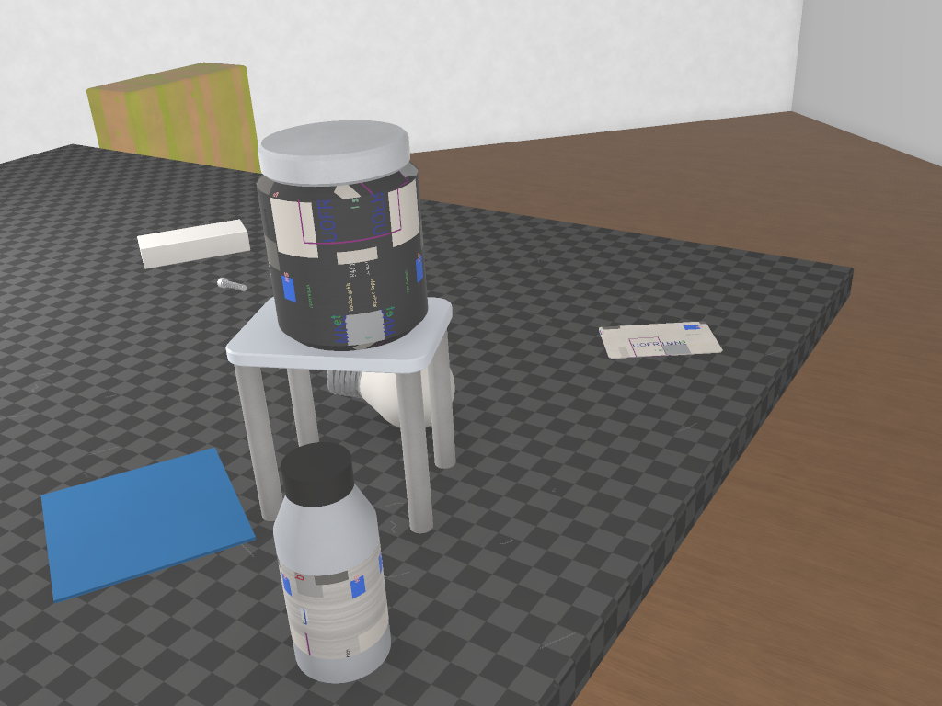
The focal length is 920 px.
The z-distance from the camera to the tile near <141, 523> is 53.2 cm.
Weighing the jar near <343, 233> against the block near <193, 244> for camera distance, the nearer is the jar.
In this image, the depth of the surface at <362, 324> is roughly 46.5 cm.
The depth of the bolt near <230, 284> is 84.2 cm.
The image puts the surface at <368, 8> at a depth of 372.5 cm.
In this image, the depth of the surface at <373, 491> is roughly 55.3 cm.
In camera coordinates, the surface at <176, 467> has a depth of 58.3 cm.
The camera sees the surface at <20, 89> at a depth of 354.4 cm.
